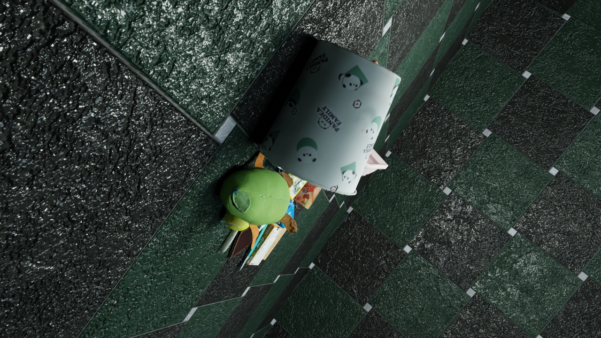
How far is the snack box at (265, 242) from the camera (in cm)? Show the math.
Endpoints: (277, 225), (252, 265)
Physical size ≈ 15.8 cm
Size in pixels = √((277 − 252)² + (265 − 225)²) = 47 px
Focal length ≈ 430 px
Depth = focal length × physical size ÷ size in pixels = 430 × 15.8 ÷ 47 = 144.6 cm
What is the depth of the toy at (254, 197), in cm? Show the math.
Endpoints: (259, 152), (259, 225)
Physical size ≈ 15.8 cm
Size in pixels = 225 − 152 = 73 px
Depth = focal length × physical size ÷ size in pixels = 430 × 15.8 ÷ 73 = 93.1 cm
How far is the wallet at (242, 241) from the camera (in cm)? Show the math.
Endpoints: (251, 224), (231, 258)
Physical size ≈ 11.1 cm
Size in pixels = √((251 − 231)² + (258 − 224)²) = 39 px
Depth = focal length × physical size ÷ size in pixels = 430 × 11.1 ÷ 39 = 122.4 cm
